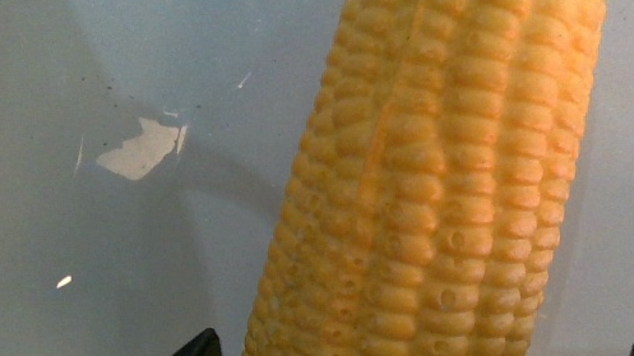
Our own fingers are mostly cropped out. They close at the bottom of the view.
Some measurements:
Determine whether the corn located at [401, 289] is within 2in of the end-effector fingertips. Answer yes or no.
Yes
